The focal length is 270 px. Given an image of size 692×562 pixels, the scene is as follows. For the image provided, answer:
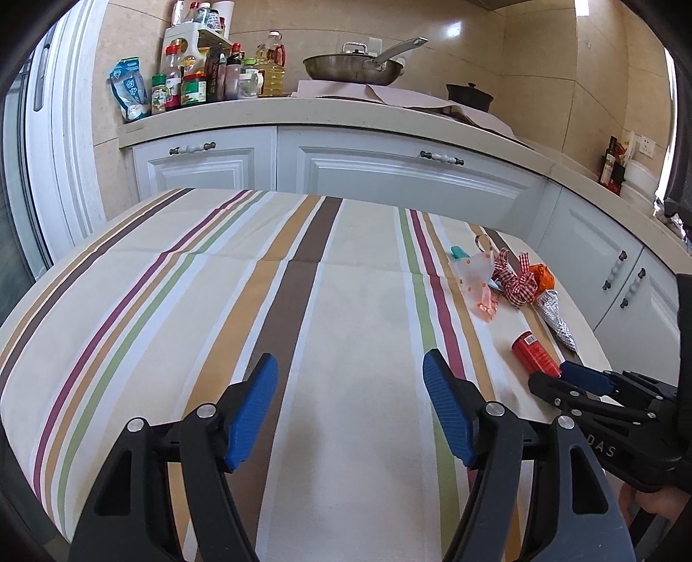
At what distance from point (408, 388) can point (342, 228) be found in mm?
237

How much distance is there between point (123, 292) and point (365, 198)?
558 mm

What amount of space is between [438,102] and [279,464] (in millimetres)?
759

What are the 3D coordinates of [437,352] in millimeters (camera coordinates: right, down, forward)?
(39, 27, 110)

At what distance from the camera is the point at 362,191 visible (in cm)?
61.8

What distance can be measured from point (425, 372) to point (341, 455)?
0.228 feet

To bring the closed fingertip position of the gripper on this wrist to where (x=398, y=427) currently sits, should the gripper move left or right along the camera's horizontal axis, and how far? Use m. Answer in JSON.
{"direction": "right", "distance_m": 0.030}

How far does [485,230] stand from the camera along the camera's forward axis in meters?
0.428

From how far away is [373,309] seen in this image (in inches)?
8.96

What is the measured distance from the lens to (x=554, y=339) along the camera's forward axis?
0.218 meters

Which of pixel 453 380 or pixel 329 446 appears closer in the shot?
pixel 453 380

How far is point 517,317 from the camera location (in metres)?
0.240

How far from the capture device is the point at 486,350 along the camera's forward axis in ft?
0.661

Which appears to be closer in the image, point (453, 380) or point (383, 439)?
point (453, 380)

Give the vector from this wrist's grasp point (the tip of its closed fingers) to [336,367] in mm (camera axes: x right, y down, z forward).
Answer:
(-9, 18, 48)

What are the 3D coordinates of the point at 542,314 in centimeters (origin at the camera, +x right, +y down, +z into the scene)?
(21.8, 2.7, 24.3)

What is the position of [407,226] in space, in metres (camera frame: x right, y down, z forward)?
(0.085, -0.095, 0.380)

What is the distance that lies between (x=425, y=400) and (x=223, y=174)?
606mm

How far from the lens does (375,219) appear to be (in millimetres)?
386

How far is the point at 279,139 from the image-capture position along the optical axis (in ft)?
1.666

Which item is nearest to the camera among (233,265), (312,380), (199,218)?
(312,380)

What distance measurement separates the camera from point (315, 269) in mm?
267

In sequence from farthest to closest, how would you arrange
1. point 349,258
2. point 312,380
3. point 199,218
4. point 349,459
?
1. point 199,218
2. point 349,258
3. point 312,380
4. point 349,459

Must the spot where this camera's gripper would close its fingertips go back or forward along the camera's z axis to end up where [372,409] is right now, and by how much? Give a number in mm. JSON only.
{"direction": "forward", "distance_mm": 24}

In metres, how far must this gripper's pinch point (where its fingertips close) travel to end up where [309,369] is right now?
0.055

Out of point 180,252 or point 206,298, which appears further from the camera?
point 180,252
